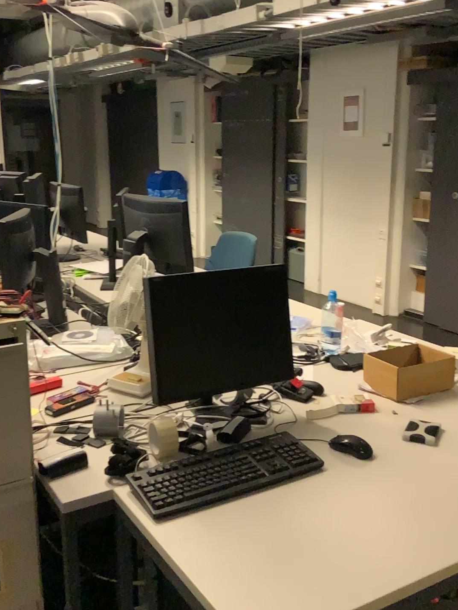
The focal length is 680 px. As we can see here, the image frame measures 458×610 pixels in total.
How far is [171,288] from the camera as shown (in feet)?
6.00

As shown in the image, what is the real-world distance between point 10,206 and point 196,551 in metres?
2.35

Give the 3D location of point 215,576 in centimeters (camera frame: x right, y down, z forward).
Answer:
(-3, 50, 128)

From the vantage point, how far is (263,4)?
148 inches

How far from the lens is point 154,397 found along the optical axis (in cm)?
191

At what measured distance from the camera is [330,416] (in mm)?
1989

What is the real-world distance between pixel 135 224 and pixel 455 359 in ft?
4.97

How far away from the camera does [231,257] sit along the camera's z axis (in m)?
3.69

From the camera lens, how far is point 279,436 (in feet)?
6.03

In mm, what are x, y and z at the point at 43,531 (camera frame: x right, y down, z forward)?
(-462, 562, 1708)

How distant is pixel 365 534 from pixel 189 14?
144 inches

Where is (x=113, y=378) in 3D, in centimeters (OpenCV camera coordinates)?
(-39, 25, 228)

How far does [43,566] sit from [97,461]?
1.17ft

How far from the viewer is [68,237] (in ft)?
13.5

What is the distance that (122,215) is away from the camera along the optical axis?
10.4 ft

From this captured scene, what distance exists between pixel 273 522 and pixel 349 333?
1.40 meters

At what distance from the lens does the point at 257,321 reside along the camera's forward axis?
1.96 m

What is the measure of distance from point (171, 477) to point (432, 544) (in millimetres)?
578
